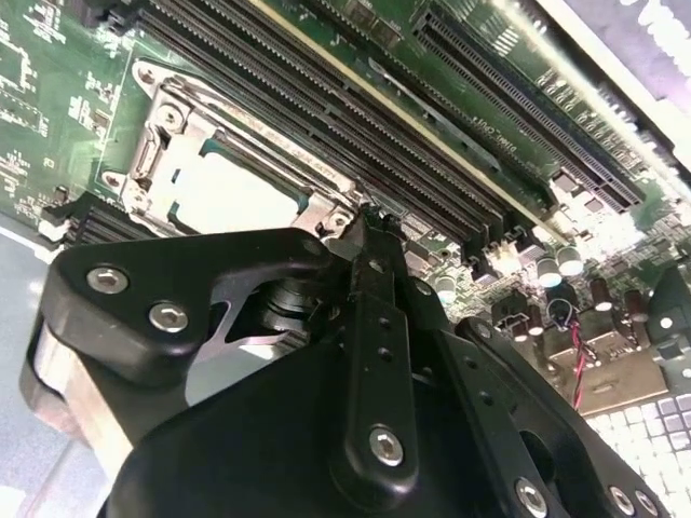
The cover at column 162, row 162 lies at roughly 15.6 cm from the camera.
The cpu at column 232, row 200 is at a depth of 16.2 cm.
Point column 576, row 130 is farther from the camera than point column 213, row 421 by 6.5 cm.
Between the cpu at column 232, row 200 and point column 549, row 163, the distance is 11.1 cm.
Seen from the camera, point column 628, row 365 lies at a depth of 17.2 cm.
